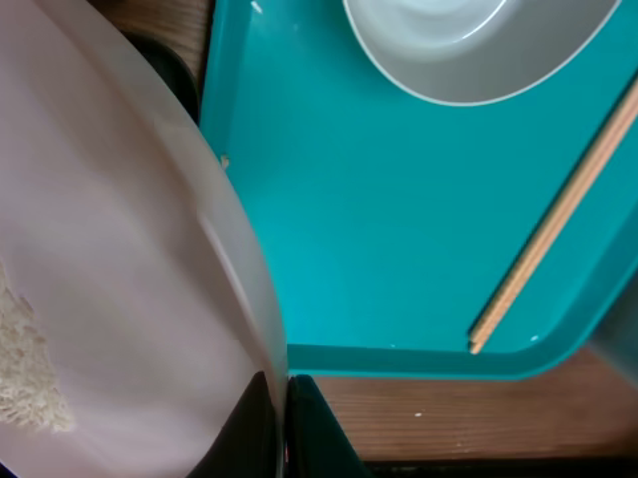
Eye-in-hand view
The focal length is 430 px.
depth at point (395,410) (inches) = 14.3
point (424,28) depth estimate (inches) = 8.2
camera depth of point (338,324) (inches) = 11.7
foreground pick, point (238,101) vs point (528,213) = point (238,101)
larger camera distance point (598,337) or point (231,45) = point (598,337)
